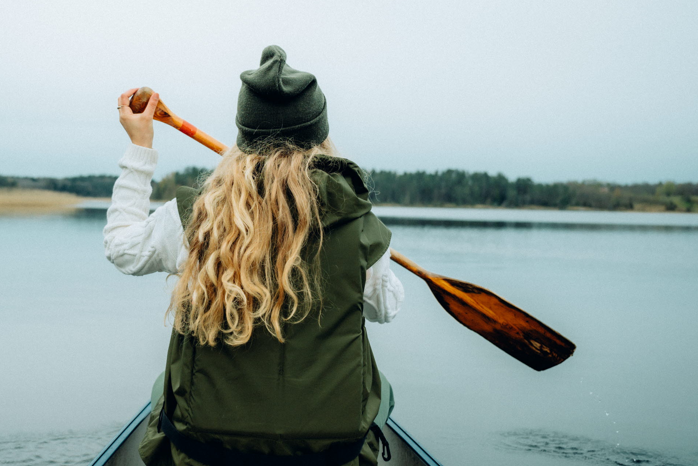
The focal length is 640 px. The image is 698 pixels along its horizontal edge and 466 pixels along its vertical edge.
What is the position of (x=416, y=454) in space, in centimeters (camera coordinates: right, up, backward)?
(28, -96, -288)

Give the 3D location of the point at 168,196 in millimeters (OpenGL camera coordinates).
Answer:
(-15123, 3079, -51629)

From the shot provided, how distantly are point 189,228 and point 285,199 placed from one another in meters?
0.26

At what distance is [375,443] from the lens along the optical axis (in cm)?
210

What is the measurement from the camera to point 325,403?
63.5 inches

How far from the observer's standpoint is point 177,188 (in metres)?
1.66

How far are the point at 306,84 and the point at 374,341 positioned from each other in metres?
7.55

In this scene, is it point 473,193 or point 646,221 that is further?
point 473,193

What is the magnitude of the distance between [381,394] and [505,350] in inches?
68.1

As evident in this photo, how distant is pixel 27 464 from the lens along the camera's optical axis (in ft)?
13.7

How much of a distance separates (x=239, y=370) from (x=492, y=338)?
7.89ft

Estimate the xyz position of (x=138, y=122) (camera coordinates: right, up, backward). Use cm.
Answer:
(-66, 35, -193)

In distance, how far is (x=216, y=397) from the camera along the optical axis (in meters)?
1.59

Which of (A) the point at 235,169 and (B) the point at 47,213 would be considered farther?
(B) the point at 47,213

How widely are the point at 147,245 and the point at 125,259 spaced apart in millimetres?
70

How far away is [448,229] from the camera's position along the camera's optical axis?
3590 centimetres

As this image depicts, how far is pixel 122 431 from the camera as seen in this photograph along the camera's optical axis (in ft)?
9.71

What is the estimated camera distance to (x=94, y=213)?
5381 centimetres

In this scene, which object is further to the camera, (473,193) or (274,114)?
(473,193)

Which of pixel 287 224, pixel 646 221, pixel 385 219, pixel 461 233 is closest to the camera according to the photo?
pixel 287 224

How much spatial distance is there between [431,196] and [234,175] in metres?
65.4

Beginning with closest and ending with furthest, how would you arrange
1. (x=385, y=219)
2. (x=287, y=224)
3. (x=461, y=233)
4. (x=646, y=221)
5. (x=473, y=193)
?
(x=287, y=224), (x=461, y=233), (x=385, y=219), (x=646, y=221), (x=473, y=193)

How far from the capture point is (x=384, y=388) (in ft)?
7.44
